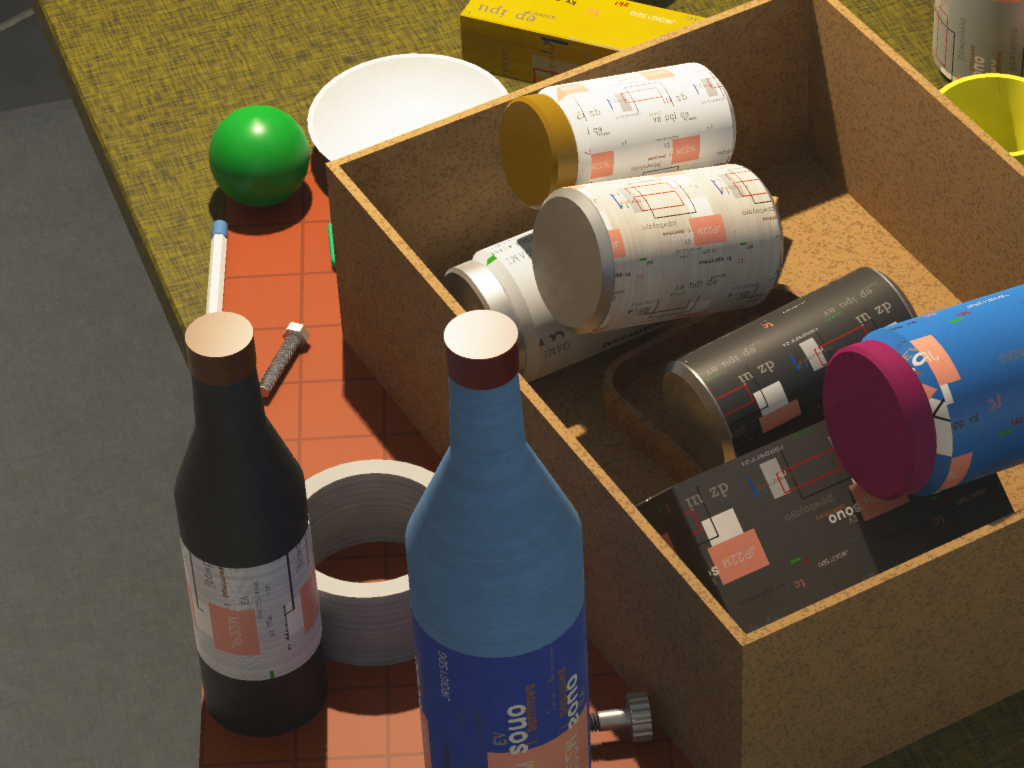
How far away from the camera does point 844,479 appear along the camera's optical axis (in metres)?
1.599

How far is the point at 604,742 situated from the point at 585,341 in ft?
0.812

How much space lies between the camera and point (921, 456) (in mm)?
1534

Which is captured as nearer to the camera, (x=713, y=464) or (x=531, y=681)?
(x=531, y=681)

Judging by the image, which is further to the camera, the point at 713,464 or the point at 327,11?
the point at 327,11

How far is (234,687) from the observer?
1599 millimetres

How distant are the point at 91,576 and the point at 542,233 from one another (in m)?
1.242

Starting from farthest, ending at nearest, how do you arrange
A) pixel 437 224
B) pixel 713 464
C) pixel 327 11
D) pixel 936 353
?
pixel 327 11
pixel 437 224
pixel 713 464
pixel 936 353

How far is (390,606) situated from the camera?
5.331 feet

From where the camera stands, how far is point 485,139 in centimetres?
179.0

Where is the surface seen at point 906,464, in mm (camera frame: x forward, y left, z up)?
(1538, -179, -36)

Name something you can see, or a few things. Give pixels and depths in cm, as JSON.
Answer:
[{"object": "bottle", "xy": [247, 544], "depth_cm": 153.3}]

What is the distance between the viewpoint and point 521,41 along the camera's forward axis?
1.972 metres

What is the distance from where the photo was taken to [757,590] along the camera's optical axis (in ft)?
5.168

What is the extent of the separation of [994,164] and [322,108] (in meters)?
0.413

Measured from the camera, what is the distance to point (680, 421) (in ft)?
5.602

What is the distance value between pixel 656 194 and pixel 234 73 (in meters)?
0.405

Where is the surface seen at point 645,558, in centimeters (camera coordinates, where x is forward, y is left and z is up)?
(155.2, -6.1, -8.0)
